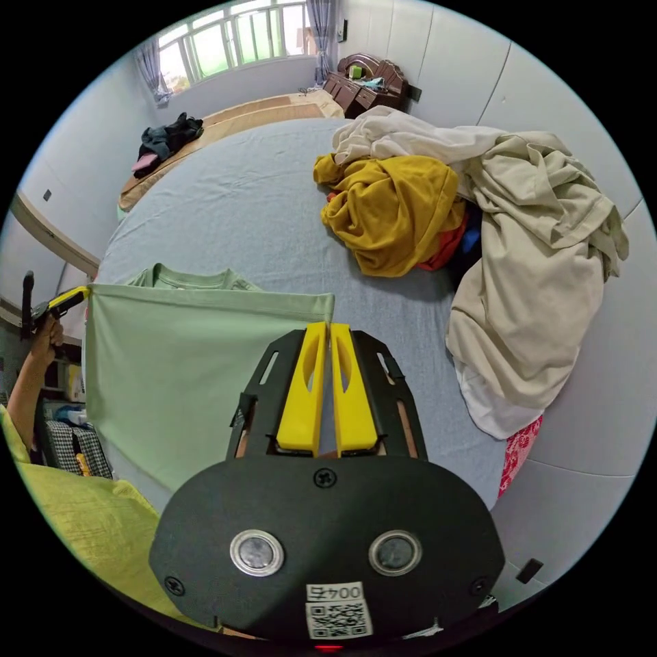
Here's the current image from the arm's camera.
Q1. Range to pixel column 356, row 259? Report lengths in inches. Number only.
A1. 12.7

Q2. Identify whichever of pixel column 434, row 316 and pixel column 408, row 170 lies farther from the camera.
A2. pixel column 434, row 316

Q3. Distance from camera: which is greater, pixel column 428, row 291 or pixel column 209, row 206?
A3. pixel column 209, row 206

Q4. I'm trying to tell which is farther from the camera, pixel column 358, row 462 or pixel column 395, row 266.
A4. pixel column 395, row 266

